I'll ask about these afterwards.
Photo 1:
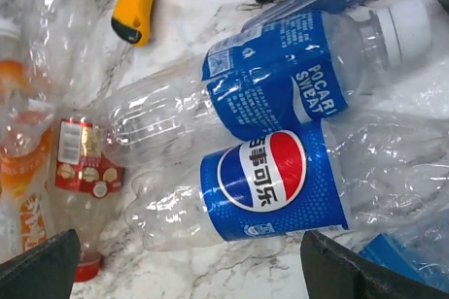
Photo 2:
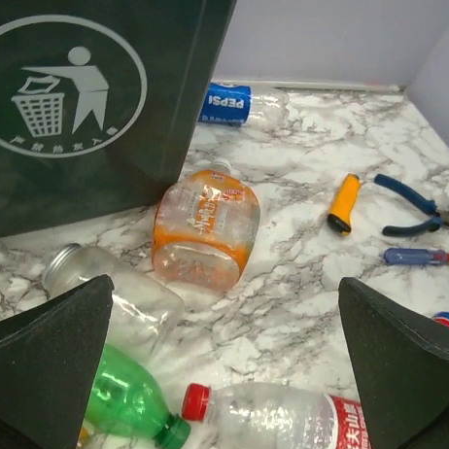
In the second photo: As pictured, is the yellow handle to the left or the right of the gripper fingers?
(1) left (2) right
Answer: (2)
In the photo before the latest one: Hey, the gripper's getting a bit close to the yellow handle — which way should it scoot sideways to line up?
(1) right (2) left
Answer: (2)
